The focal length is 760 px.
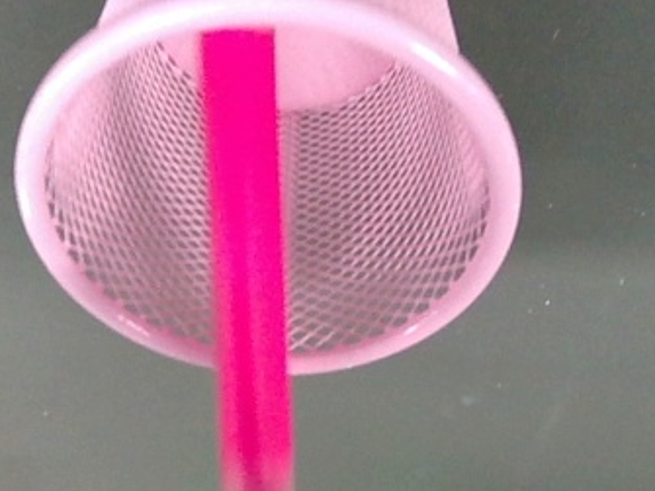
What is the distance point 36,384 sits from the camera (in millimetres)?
332

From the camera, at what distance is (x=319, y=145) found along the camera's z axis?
20.9 cm

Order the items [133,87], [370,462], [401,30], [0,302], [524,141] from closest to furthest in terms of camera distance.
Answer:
[401,30]
[133,87]
[524,141]
[0,302]
[370,462]

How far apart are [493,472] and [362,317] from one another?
0.857 ft

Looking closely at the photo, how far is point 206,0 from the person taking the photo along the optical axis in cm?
9.9

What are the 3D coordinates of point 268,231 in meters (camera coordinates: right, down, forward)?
(-0.009, -0.002, 0.112)

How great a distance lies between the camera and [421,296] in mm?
154

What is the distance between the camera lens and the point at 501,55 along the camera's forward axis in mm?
223

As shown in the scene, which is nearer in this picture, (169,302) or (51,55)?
(169,302)

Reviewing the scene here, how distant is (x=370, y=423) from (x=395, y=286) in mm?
208

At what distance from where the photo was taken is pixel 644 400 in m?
0.34

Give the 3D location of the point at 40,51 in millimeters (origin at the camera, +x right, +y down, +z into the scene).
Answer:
(-82, -55, 218)

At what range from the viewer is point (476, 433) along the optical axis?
36.1 centimetres

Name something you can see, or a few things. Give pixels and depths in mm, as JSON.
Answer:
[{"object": "pink marker", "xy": [251, 317], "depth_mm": 115}]

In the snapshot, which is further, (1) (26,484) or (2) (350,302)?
(1) (26,484)

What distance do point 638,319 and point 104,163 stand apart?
0.23 meters

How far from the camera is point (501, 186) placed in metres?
0.13
